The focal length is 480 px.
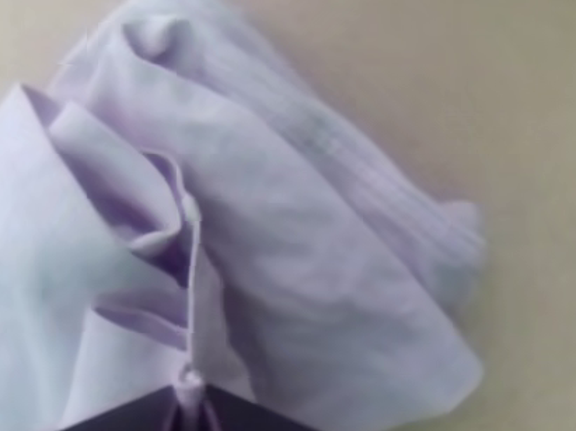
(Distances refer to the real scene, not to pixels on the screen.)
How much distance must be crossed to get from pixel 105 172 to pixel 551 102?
20.8 cm

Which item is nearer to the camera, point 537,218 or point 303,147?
point 303,147

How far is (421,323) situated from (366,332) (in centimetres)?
1.6

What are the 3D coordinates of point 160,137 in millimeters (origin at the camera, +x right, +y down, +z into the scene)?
(-37, -23, 138)

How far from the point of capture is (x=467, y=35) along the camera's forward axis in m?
0.211

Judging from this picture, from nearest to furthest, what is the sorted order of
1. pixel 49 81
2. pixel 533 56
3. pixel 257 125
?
pixel 257 125, pixel 49 81, pixel 533 56

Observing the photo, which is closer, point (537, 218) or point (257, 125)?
point (257, 125)

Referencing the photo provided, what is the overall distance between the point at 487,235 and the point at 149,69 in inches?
5.87

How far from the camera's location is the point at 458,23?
0.692 ft

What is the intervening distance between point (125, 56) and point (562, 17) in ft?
0.761

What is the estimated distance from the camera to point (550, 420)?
191 mm

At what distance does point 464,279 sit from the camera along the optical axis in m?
0.143

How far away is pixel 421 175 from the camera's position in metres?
0.196

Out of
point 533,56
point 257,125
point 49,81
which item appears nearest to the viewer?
point 257,125

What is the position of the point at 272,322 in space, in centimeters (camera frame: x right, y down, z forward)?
(-0.4, 3.0, 13.5)

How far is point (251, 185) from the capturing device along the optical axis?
13.4 centimetres

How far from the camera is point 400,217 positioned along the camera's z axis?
14.0 centimetres

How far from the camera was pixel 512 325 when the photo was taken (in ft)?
0.635

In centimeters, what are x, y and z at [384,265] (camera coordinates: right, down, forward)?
(2.7, 1.3, 13.3)

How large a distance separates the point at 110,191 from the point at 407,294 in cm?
8.9

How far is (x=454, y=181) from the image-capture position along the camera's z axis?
7.79 inches

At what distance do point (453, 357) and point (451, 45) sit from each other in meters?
0.144

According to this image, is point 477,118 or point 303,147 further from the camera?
point 477,118
